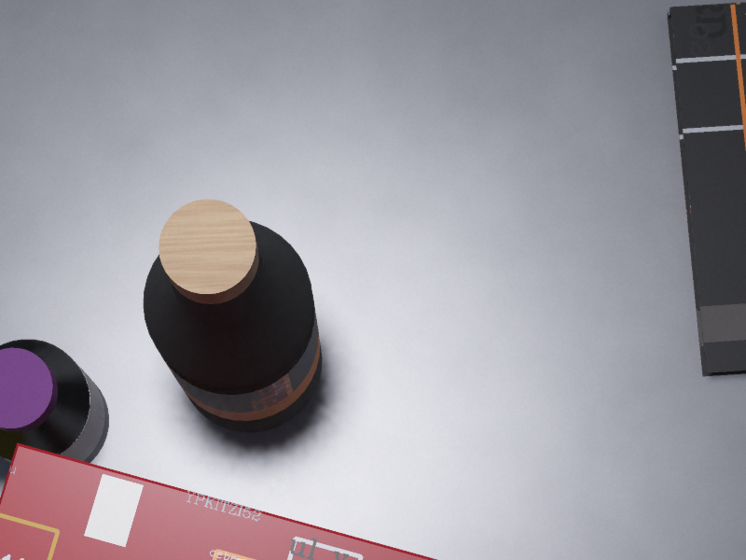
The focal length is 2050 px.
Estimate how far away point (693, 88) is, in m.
0.871
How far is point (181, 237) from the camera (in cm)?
63.3
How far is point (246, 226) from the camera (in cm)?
63.4
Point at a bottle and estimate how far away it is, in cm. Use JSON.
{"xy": [233, 317], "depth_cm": 67.3}
